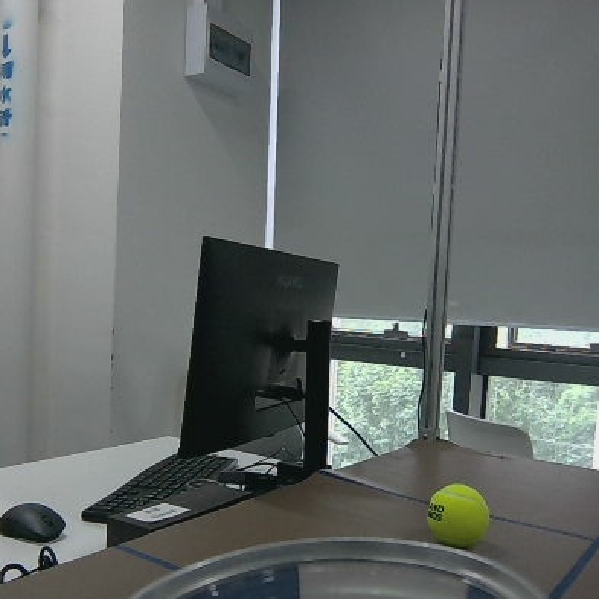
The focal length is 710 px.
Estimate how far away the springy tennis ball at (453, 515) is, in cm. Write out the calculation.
Actual span ≈ 6.6 cm
Edge pixels: (427, 515), (488, 515)
Span in pixels = 488 − 427 = 61 px
Distance = focal length × actual span / span in pixels = 710 × 6.6 / 61 = 76.8 cm
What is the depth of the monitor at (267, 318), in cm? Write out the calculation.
Actual span ≈ 31.3 cm
Edge pixels: (254, 439), (275, 250)
Span in pixels = √((275 − 254)² + (439 − 250)²) = 190 px
Distance = focal length × actual span / span in pixels = 710 × 31.3 / 190 = 117.0 cm
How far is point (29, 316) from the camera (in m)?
2.515
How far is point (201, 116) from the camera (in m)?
2.620
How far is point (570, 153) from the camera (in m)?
2.388
